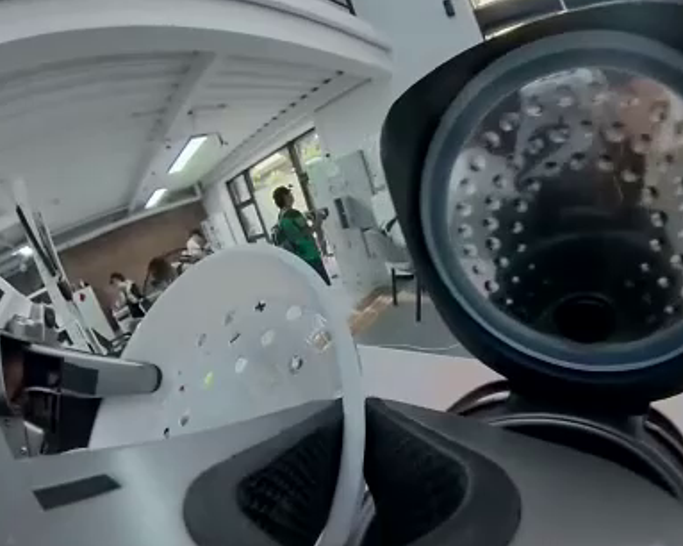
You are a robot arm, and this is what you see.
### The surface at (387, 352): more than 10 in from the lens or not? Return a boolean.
True

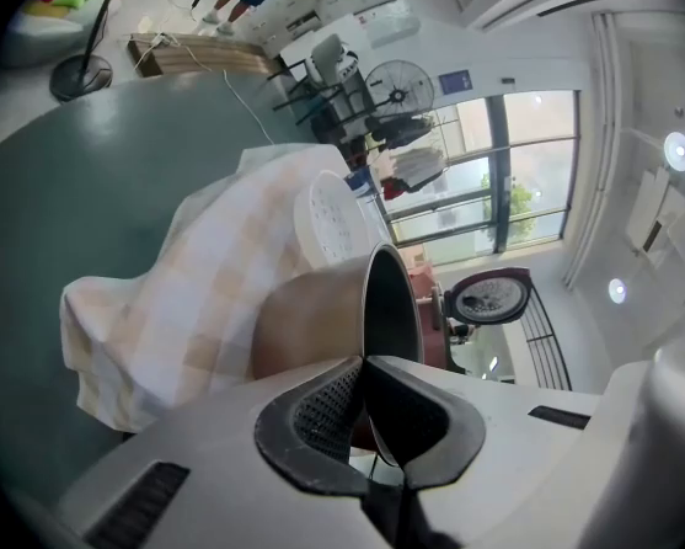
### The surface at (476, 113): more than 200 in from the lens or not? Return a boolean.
False

